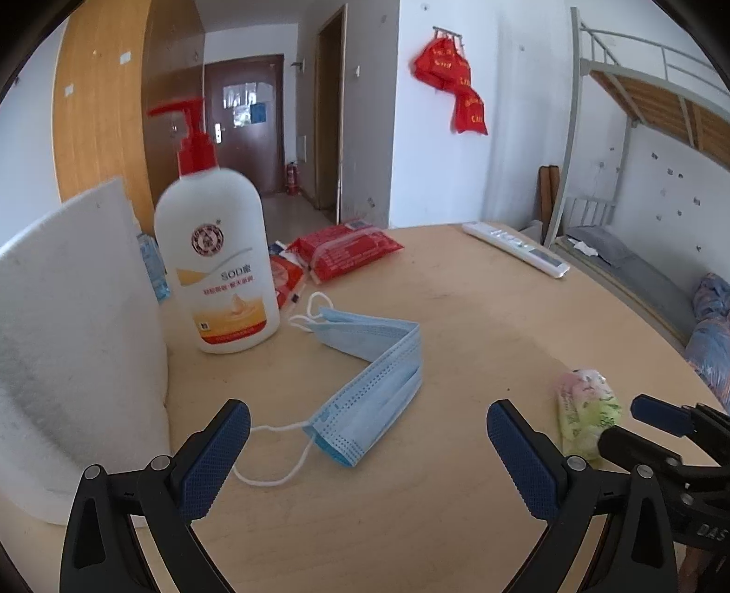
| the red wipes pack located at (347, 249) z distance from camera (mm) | 326 |
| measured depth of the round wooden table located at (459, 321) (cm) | 26.5 |
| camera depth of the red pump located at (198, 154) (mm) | 144 |
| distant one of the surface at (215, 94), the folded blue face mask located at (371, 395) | surface at (215, 94) |
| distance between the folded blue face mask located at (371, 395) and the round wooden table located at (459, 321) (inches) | 5.5 |
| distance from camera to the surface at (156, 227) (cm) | 15.4 |
